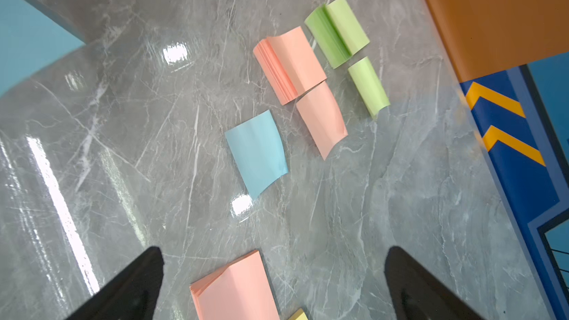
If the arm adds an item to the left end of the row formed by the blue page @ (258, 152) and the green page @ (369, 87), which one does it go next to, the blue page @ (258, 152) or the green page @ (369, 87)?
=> the blue page
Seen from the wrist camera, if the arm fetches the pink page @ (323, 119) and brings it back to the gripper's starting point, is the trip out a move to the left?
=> no
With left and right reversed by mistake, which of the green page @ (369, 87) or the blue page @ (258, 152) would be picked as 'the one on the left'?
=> the green page
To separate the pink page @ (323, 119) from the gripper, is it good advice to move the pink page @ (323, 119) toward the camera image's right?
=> yes
